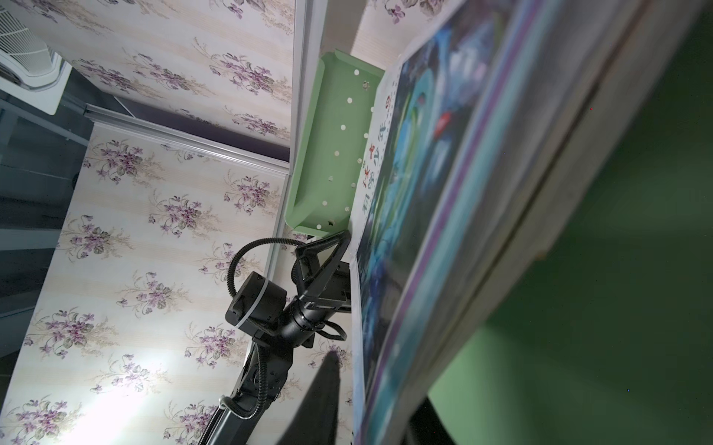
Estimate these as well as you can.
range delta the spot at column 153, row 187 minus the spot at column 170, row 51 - 260 millimetres
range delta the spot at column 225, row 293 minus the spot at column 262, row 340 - 405 millimetres
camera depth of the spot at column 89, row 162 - 701 millimetres
